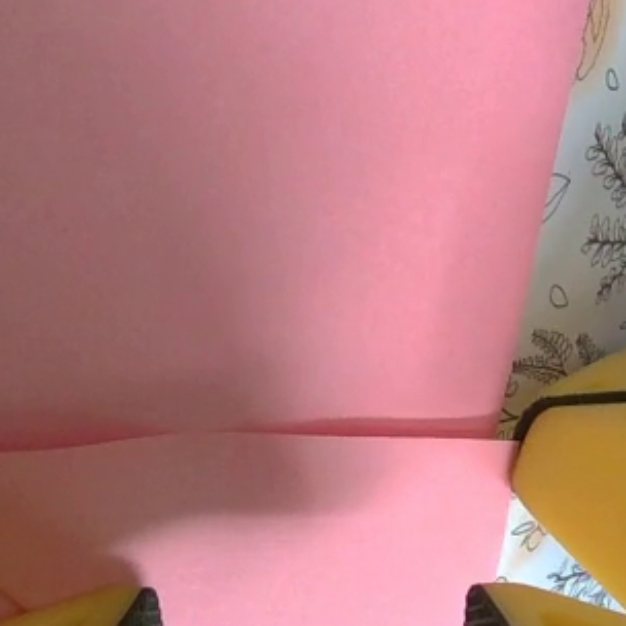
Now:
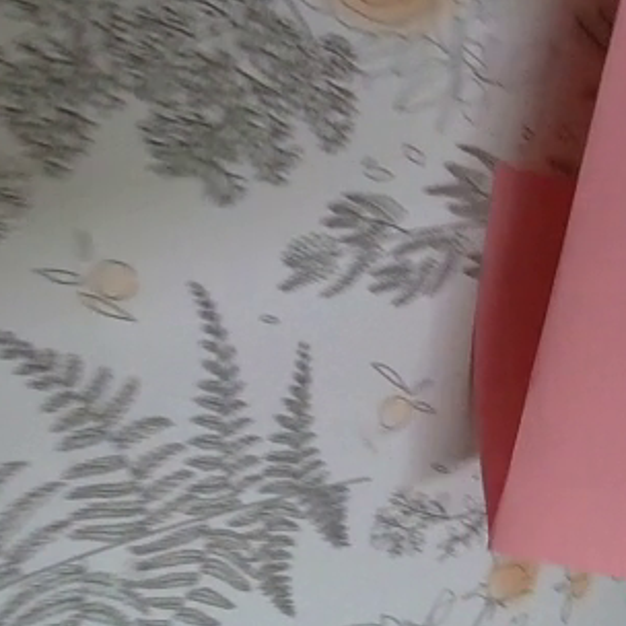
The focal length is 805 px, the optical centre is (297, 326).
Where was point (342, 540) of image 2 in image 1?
out of view
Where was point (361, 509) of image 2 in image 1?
out of view
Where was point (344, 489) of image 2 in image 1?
out of view
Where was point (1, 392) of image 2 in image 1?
out of view
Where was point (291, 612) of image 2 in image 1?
out of view
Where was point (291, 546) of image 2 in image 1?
out of view
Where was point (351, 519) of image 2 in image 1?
out of view
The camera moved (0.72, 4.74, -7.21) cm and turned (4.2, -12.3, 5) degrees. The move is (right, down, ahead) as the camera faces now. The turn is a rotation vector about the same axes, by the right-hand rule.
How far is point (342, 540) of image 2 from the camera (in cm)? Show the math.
Match in image 1: out of view, so can't triangulate
Depth ≈ 18.3 cm
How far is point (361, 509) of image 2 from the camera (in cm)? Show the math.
Match in image 1: out of view, so can't triangulate
Depth ≈ 18.4 cm
